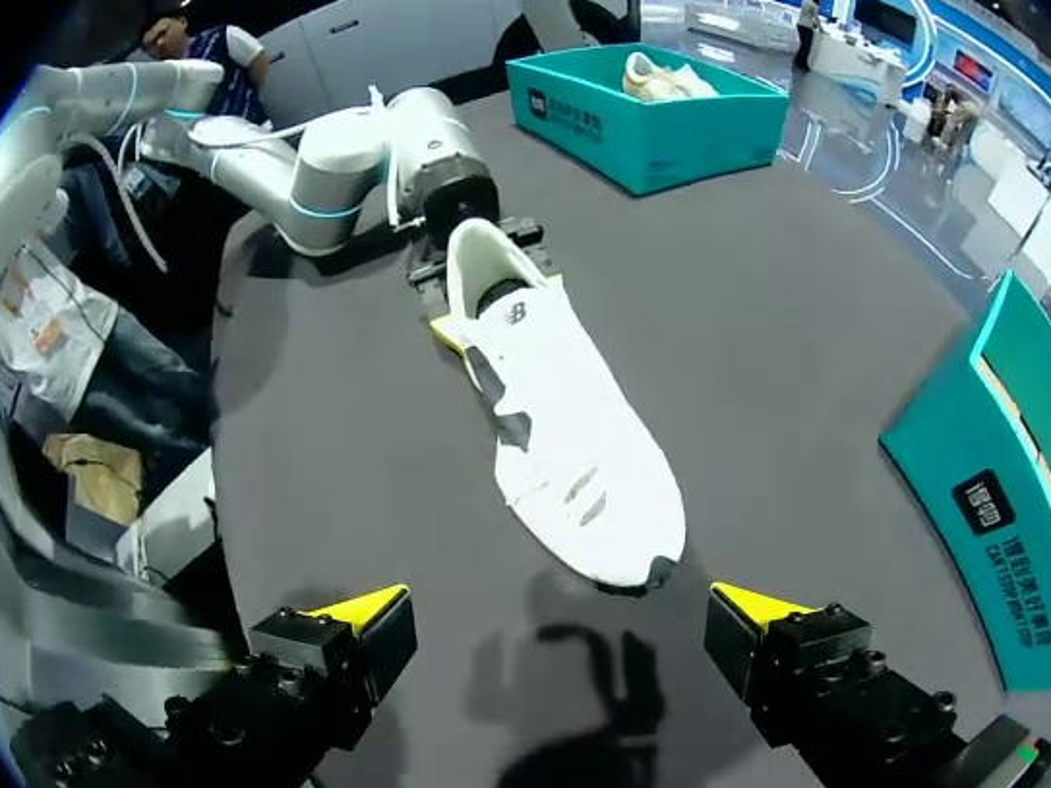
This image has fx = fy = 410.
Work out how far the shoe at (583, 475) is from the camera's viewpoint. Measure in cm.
Roughly 24.0 centimetres.
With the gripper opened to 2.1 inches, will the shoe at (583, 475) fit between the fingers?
No
